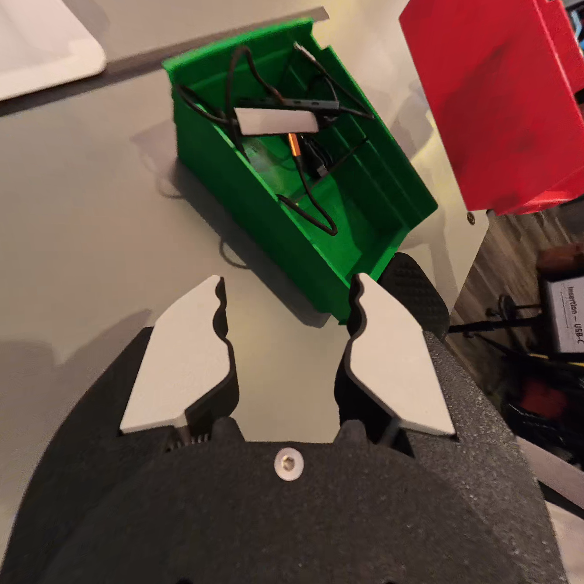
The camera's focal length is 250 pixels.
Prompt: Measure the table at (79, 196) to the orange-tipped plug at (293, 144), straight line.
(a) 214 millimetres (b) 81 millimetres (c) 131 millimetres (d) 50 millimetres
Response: (a) 214 millimetres

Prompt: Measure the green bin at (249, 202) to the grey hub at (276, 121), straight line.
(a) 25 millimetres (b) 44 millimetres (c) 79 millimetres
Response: (c) 79 millimetres

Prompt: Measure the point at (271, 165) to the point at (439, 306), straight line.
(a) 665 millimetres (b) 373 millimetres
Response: (b) 373 millimetres

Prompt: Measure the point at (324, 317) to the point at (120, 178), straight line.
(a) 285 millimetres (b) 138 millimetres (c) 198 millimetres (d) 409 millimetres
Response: (a) 285 millimetres

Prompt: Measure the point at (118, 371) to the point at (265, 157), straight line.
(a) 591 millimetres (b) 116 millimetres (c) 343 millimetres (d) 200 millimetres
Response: (c) 343 millimetres

